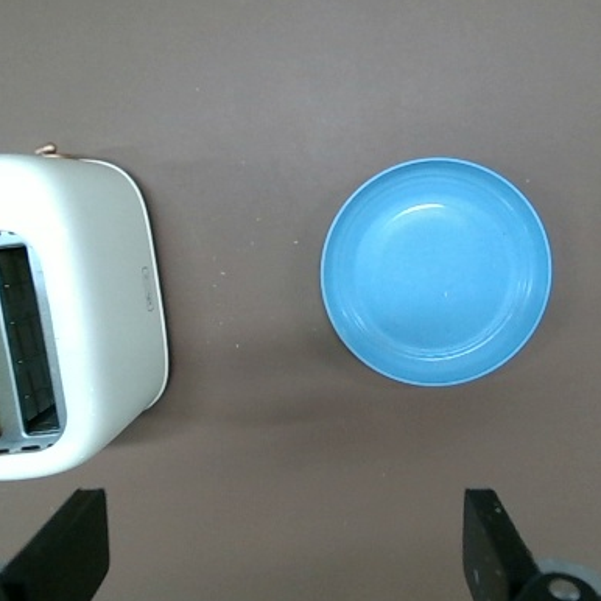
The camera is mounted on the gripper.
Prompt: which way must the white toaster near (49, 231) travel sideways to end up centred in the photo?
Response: right

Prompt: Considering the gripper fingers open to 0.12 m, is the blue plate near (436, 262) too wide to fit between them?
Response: yes

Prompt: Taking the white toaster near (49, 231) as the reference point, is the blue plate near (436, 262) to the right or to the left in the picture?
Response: right

